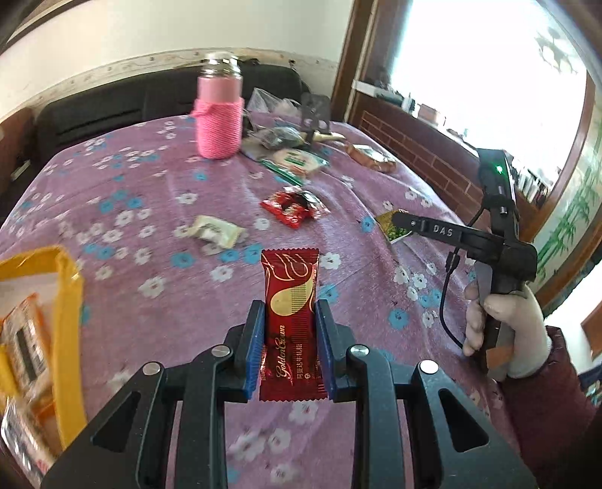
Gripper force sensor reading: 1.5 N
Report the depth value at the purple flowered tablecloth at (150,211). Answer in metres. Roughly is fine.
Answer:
Approximately 0.24 m
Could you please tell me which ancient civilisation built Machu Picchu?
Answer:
Machu Picchu was built by the Inca civilisation in the fifteenth century.
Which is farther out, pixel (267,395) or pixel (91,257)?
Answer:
Pixel (91,257)
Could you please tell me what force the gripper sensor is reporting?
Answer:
The gripper force sensor is reporting 1.5 N.
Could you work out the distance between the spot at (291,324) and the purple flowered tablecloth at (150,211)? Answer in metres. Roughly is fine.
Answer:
Approximately 0.24 m
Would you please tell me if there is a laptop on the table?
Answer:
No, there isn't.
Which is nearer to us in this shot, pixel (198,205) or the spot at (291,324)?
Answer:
The spot at (291,324)
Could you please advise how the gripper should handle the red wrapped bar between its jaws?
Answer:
Please hold it with a gentle, even grip so that the wrapper doesn't tear and the contents aren't crushed.
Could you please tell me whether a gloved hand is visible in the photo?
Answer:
Yes, a hand in a pale glove is visible on the right side.
